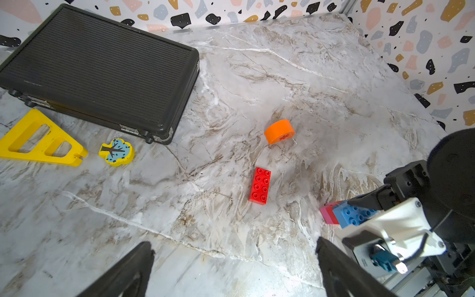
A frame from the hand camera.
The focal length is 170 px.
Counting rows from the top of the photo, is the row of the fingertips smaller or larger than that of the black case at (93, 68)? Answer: The row number is larger for the fingertips.
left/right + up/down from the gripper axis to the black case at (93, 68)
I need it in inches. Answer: Go 10 inches left and 3 inches up.
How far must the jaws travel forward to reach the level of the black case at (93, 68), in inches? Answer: The black case at (93, 68): 11 inches.
